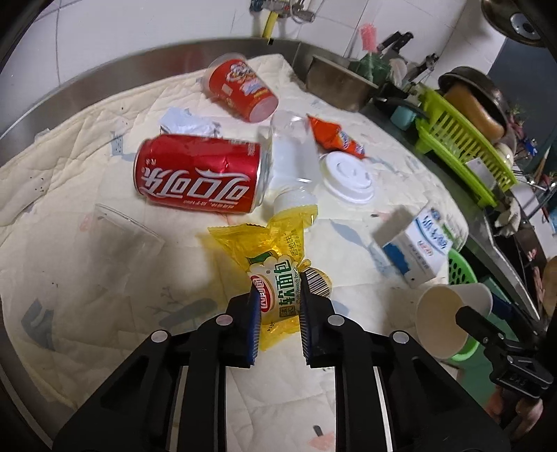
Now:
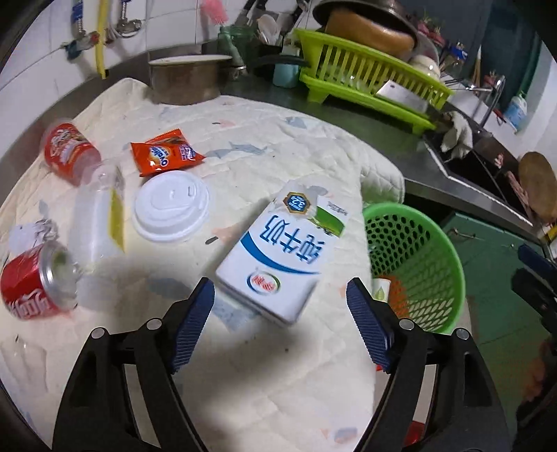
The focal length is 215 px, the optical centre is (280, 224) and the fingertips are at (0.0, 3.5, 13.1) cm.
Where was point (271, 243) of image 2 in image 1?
[426, 230]
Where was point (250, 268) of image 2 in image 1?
[419, 238]
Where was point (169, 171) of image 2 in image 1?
[347, 153]
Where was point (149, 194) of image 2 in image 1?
[335, 160]
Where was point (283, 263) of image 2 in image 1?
[432, 243]
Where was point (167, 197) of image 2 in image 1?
[350, 171]
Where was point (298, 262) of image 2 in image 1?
[437, 246]
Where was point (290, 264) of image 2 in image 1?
[435, 245]
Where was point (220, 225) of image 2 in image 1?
[378, 209]
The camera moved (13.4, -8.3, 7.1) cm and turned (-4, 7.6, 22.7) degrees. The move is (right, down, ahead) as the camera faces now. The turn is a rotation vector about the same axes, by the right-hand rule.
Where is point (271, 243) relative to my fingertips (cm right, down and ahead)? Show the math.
In image 1: (426, 230)
Lens distortion: too large to triangulate
Estimated depth: about 15.4 cm
Right of the camera = (x - centre x) * depth / focal length = (271 - 280) * 15.4 / 215 = -0.6 cm
Down from the camera = (y - centre y) * depth / focal length = (243 - 224) * 15.4 / 215 = 1.4 cm
Offset = (right, down, depth) - fingertips = (-0.6, 1.4, 15.4) - (0.0, 3.5, 13.1) = (-0.6, -2.1, 2.3) cm
Between the fingers? no
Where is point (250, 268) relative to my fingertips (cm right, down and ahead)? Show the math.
In image 1: (419, 238)
Lens distortion: too large to triangulate
Estimated depth: about 14.1 cm
Right of the camera = (x - centre x) * depth / focal length = (250 - 280) * 14.1 / 215 = -2.0 cm
Down from the camera = (y - centre y) * depth / focal length = (268 - 224) * 14.1 / 215 = 2.9 cm
Offset = (right, down, depth) - fingertips = (-2.0, 2.9, 14.1) - (0.0, 3.5, 13.1) = (-2.0, -0.6, 1.0) cm
Between the fingers? maybe
